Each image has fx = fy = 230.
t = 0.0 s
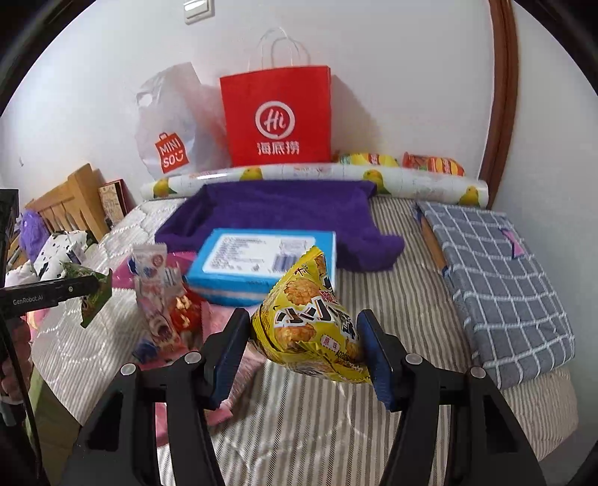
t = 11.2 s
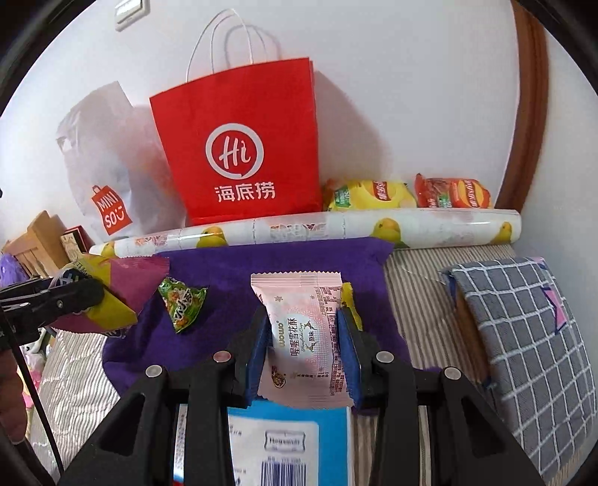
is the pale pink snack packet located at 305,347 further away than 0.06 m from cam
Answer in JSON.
{"estimate": true}
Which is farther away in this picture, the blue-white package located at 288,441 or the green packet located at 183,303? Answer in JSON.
{"estimate": "green packet"}
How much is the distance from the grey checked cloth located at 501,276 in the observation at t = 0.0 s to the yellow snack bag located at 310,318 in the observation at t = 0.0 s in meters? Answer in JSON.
{"estimate_m": 0.32}
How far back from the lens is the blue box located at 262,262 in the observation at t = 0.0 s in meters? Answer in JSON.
{"estimate_m": 0.23}
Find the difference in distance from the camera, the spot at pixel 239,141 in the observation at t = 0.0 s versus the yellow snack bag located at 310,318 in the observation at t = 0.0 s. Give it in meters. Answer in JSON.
{"estimate_m": 0.38}
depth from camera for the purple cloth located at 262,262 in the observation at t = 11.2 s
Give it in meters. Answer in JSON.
{"estimate_m": 0.31}
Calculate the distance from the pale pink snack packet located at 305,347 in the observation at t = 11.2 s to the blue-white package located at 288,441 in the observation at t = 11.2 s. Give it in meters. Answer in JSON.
{"estimate_m": 0.08}
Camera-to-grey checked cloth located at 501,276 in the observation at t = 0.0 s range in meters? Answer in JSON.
{"estimate_m": 0.24}
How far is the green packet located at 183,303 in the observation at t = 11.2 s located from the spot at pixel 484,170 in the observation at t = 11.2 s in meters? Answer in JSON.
{"estimate_m": 0.63}
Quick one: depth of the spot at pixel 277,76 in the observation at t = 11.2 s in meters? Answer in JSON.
{"estimate_m": 0.21}
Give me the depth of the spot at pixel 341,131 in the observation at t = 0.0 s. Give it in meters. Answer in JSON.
{"estimate_m": 0.52}
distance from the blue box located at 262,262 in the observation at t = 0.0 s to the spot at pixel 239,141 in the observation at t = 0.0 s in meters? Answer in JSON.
{"estimate_m": 0.37}
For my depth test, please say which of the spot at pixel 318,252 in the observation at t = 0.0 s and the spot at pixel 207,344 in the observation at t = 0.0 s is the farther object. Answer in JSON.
{"estimate": "spot at pixel 318,252 in the observation at t = 0.0 s"}
